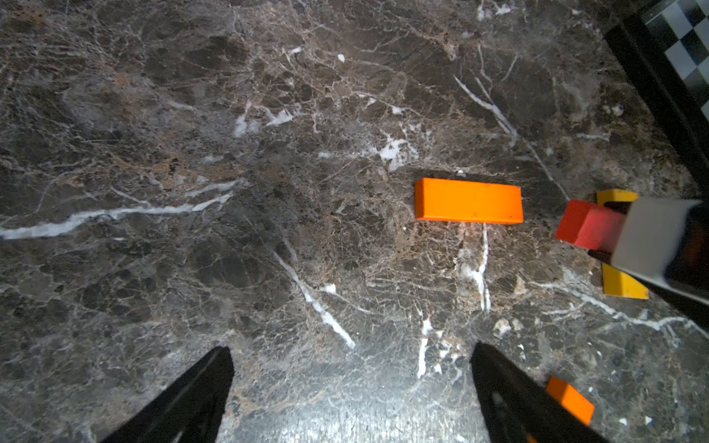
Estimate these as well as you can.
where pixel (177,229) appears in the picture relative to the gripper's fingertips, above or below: above
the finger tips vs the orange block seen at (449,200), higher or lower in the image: lower
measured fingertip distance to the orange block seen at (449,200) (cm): 13.8
